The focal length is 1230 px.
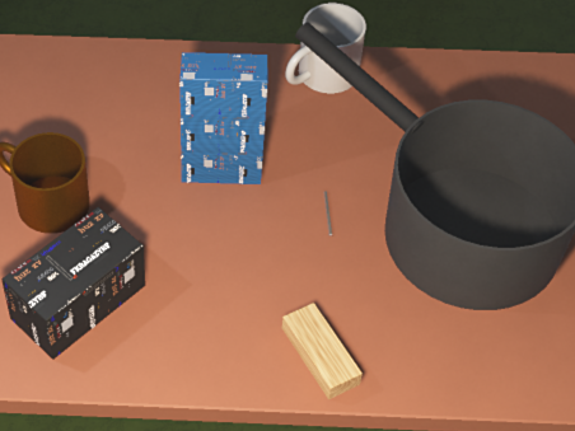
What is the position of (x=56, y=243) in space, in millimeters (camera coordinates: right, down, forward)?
(-236, 29, 1250)

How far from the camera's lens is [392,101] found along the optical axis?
133.5cm

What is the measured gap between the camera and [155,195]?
139.1 cm

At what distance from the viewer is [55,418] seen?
223.4 centimetres

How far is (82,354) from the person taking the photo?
1.262 metres

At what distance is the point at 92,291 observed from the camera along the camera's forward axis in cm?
123.2

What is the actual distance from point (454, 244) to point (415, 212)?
1.99 inches

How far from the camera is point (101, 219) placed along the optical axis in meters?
1.272

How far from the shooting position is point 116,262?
124.0 centimetres

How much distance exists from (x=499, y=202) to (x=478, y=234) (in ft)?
0.174

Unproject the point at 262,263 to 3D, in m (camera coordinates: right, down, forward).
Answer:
(-0.027, 0.053, 1.344)

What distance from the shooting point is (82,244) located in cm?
125.1

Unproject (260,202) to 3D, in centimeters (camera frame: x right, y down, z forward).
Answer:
(-3.1, -1.4, 139.4)

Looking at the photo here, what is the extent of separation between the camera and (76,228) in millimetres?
1263

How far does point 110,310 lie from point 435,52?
0.548 metres
